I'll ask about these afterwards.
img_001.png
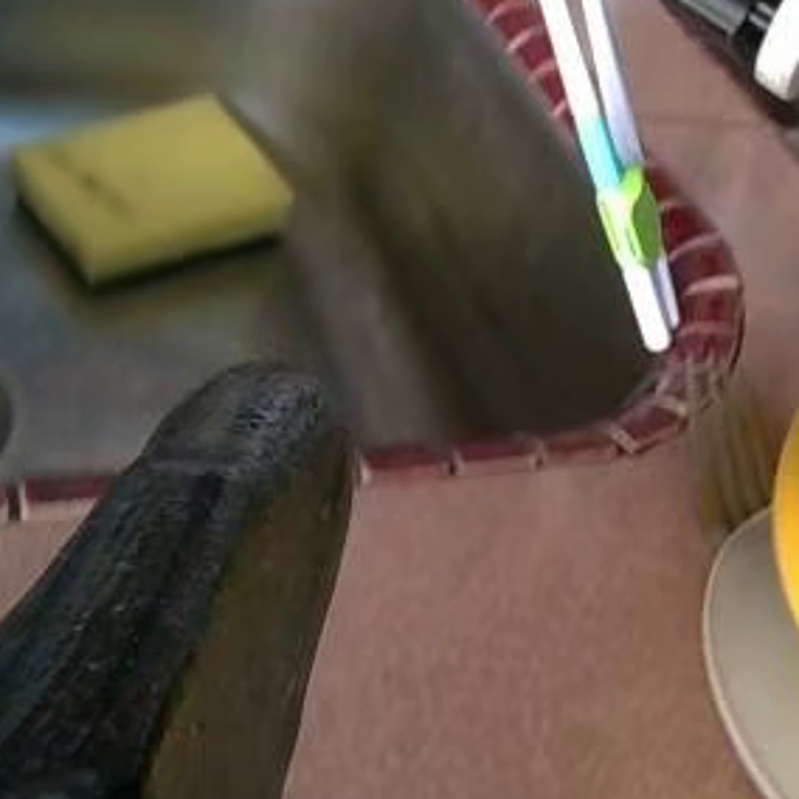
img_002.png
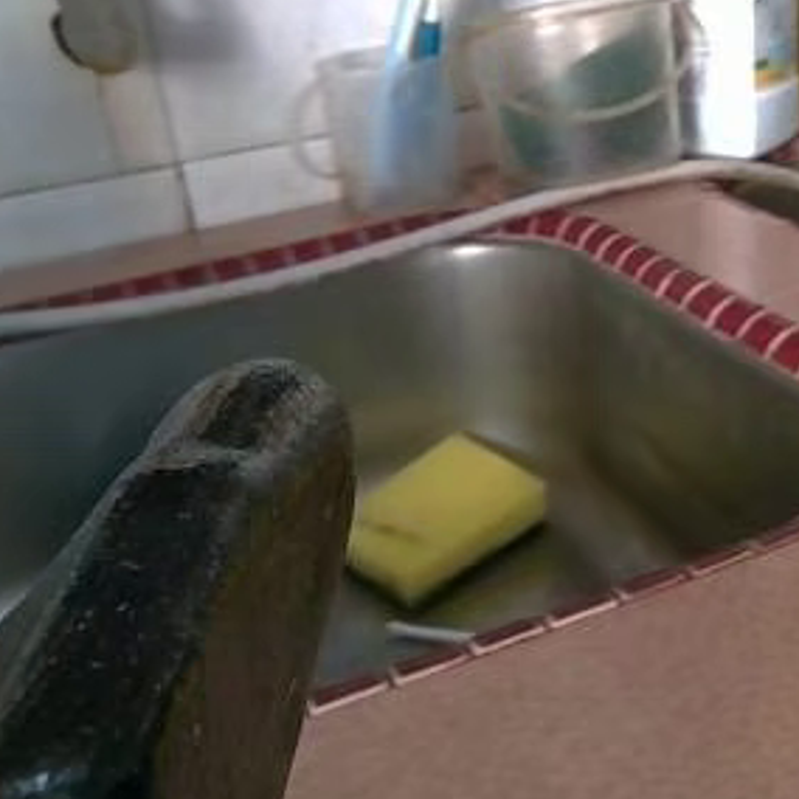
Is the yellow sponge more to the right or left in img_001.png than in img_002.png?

Left

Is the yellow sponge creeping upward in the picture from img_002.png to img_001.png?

Yes

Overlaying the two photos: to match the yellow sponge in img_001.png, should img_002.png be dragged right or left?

Left

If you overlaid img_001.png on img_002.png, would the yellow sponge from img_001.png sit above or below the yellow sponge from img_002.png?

Above

